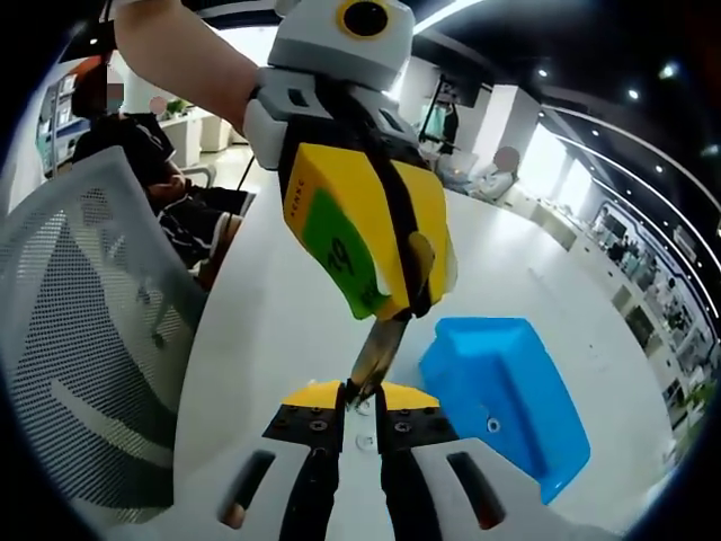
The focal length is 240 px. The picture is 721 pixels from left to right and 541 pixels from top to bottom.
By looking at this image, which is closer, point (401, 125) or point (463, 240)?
point (401, 125)

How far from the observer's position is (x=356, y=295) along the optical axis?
0.059 meters

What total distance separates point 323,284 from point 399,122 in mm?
181

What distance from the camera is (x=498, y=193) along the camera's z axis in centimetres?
170.8

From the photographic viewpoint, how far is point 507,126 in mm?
2816

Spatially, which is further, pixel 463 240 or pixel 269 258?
pixel 463 240

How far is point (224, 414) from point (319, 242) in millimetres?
142

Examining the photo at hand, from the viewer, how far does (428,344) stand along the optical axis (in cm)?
21.5

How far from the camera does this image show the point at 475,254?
41.2cm

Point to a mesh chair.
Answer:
(91, 339)

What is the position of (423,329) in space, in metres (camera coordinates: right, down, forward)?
(0.061, 0.053, 0.229)

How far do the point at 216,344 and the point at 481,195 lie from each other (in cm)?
210.0

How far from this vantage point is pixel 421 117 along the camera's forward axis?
160.8 centimetres

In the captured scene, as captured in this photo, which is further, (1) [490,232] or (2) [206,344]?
(1) [490,232]

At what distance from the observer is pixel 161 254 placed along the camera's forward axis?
19.8cm

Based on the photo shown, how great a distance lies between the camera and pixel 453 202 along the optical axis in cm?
67.1

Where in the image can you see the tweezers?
(382, 344)

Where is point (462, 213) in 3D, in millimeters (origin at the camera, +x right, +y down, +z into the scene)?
(278, -175, 603)

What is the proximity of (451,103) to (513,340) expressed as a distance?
75.63 inches
